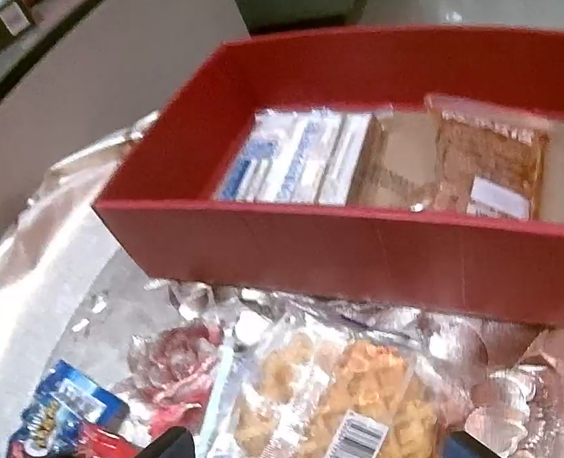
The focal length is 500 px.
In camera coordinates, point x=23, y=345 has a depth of 316 millimetres.
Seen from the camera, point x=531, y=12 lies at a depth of 940 millimetres.
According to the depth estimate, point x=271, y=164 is 315 millimetres from the camera.
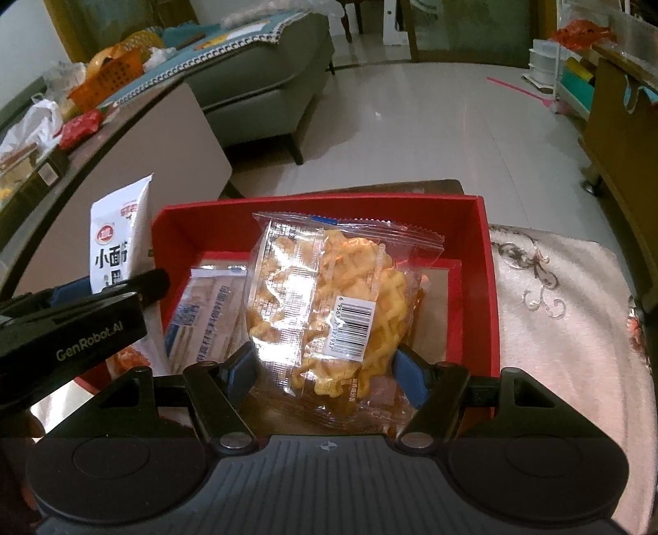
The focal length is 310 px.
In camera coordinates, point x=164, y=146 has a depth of 469 millimetres.
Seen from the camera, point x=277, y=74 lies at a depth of 587 millimetres.
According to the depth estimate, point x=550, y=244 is 224 millimetres from the camera.
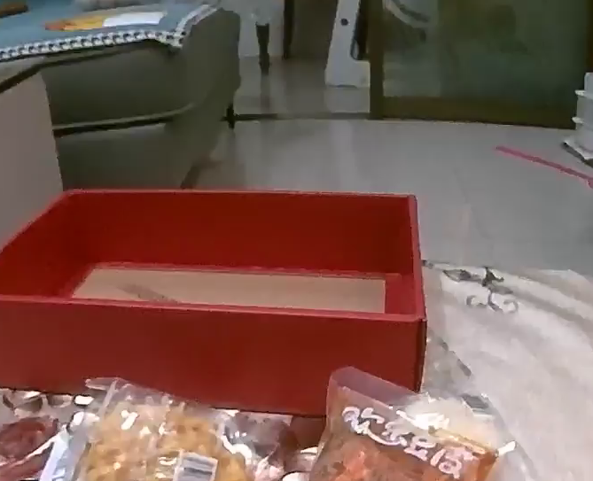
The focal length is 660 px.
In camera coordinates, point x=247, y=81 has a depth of 2516 millimetres.
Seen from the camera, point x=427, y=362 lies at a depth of 408 millimetres.
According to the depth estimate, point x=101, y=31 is 961 millimetres from the camera.
